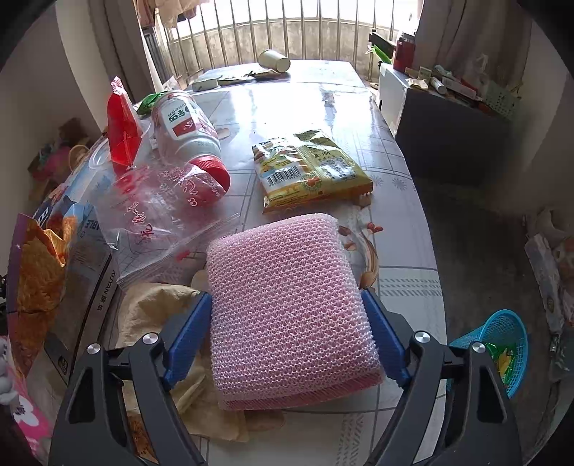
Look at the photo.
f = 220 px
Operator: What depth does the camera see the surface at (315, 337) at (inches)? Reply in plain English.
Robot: In camera coordinates, the surface at (315, 337) has a depth of 3.4 inches.
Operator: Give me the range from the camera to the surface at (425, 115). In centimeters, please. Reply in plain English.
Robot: The camera sees the surface at (425, 115) at a depth of 57.3 centimeters.
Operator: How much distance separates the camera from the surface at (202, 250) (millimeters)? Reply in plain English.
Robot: The surface at (202, 250) sits 164 millimeters from the camera.
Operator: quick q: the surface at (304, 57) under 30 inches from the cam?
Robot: Nope
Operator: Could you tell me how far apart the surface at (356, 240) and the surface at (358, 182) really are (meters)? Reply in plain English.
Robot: In the real scene, the surface at (356, 240) and the surface at (358, 182) are separated by 0.050 meters, point to point.
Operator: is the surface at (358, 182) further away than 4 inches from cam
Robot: Yep
